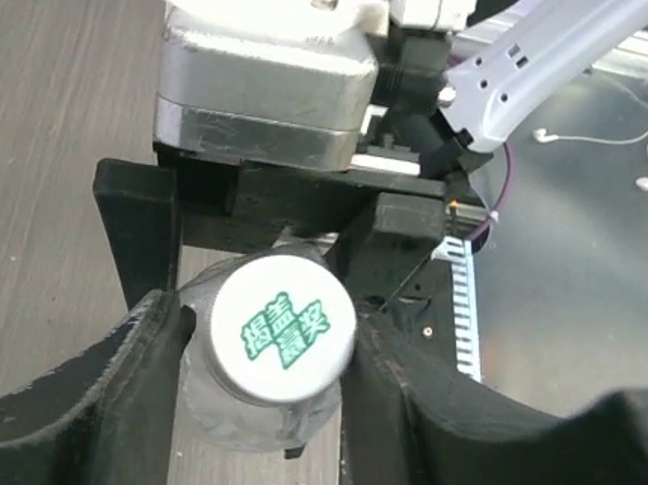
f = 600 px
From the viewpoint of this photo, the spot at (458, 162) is 470 millimeters away.
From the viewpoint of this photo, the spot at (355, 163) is 177 millimeters away.
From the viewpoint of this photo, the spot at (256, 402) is 121 millimeters away.
